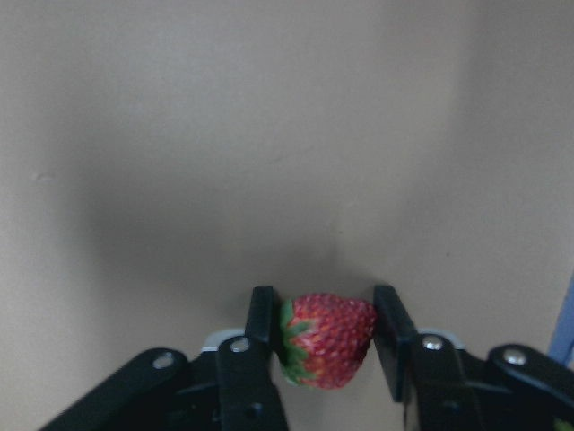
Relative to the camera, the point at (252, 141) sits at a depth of 13.4 cm.
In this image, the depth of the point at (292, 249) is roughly 14.5 cm.
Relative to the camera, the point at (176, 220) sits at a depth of 14.4 cm.
